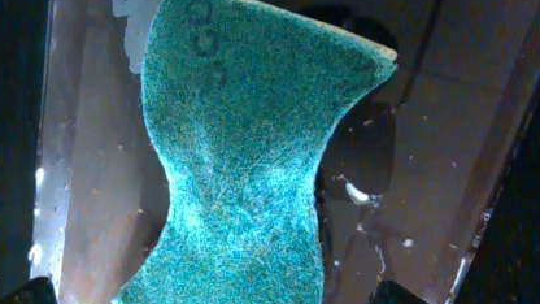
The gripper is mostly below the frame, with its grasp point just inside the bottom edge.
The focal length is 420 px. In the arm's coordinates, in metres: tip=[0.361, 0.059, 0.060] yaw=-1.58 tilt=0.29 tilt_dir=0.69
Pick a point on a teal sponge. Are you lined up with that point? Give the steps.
Teal sponge: at (242, 165)
Where the gripper would land: (233, 233)
Error right in the image ≈ 0.003 m
Error up in the image ≈ 0.022 m
Image right, in the arm's axes = (cos(yaw), sin(yaw)) = (cos(-1.58), sin(-1.58)) = (-0.009, -1.000)
Image up, in the arm's axes = (-sin(yaw), cos(yaw)) = (1.000, -0.009)
Move = error right × image right + error up × image up = 0.003 × (-0.009, -1.000) + 0.022 × (1.000, -0.009) = (0.022, -0.003) m
New position = tip + move = (0.361, 0.059) + (0.022, -0.003) = (0.383, 0.056) m
Distance to move = √(0.022² + (-0.003)²) = 0.022 m
Lined up (within 0.02 m)? 0.022 ≥ 0.02, so no
